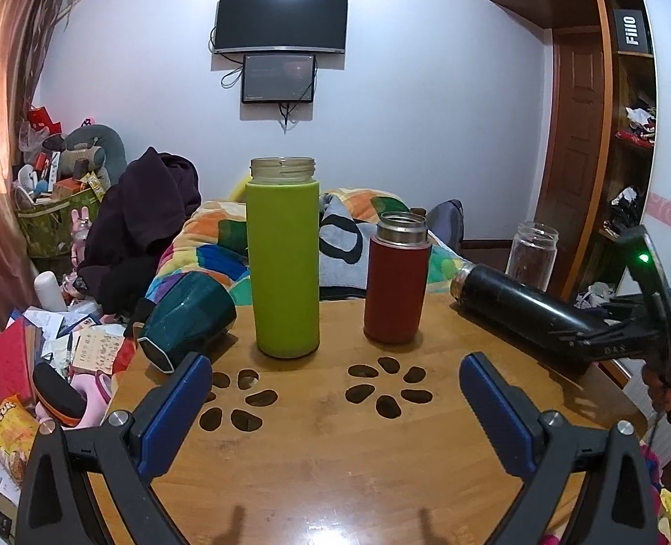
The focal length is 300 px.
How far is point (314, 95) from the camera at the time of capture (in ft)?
4.901

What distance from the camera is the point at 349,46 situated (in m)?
1.376

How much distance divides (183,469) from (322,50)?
1801mm

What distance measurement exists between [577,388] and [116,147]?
6.675 feet

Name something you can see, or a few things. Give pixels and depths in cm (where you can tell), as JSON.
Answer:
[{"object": "clear glass jar", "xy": [530, 254]}, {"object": "wardrobe", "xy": [622, 123]}, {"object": "dark teal cup", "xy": [185, 320], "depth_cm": 23.7}, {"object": "red flask", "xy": [397, 286], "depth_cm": 27.4}, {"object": "green bottle", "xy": [282, 266], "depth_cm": 24.0}]

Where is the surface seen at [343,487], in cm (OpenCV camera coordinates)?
(0.5, 13.9, 15.6)

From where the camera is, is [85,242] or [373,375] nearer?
[373,375]

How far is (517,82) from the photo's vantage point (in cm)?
161.0

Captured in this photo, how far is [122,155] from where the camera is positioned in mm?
1312

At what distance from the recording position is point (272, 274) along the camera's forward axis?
0.242m

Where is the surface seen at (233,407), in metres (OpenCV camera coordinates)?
(-0.083, 0.110, 0.215)

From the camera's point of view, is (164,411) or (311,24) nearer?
(164,411)

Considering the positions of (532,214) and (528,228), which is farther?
(532,214)

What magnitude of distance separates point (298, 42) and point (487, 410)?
178.7cm

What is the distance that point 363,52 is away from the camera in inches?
55.27

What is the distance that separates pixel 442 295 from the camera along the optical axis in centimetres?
40.6

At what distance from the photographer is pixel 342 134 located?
1.638 m

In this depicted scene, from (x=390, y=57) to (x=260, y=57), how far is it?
0.772 metres
